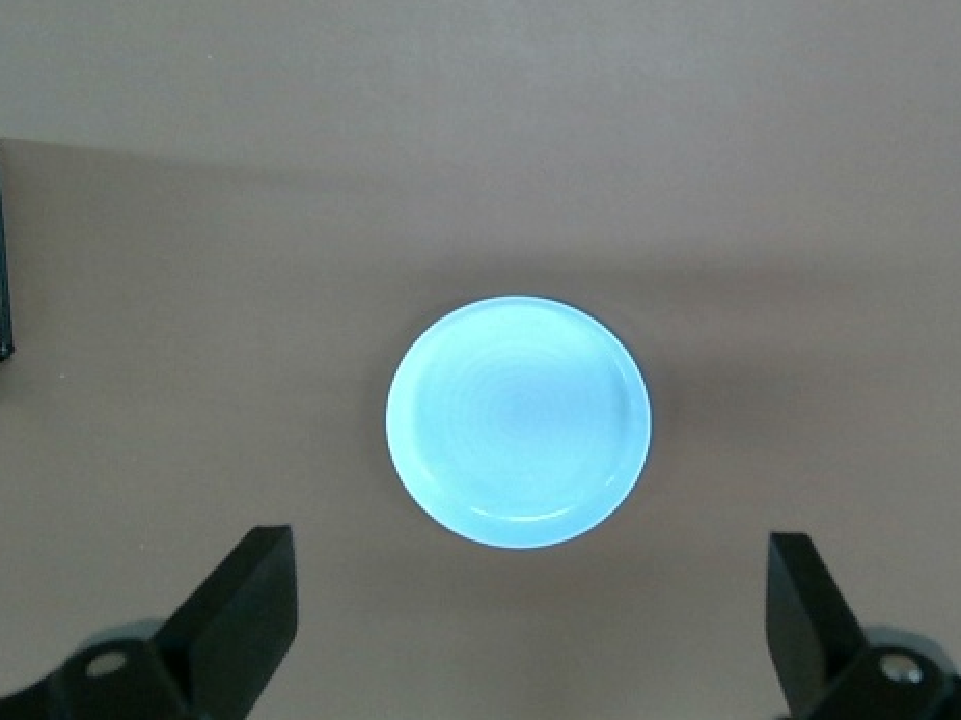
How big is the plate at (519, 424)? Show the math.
Physical span: about 18.6 cm
Edge pixels: (427, 514), (610, 330)
Span in the image = sqrt((610 - 427)^2 + (514 - 330)^2) = 260 px
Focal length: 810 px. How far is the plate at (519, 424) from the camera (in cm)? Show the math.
Depth = focal length * physical span / span in the image = 810 * 18.6 / 260 = 57.9 cm
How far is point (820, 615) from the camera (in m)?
0.12
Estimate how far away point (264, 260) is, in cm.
56.0
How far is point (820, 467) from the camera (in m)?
0.59
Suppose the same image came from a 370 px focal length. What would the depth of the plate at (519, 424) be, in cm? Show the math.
Depth = focal length * physical span / span in the image = 370 * 18.6 / 260 = 26.5 cm
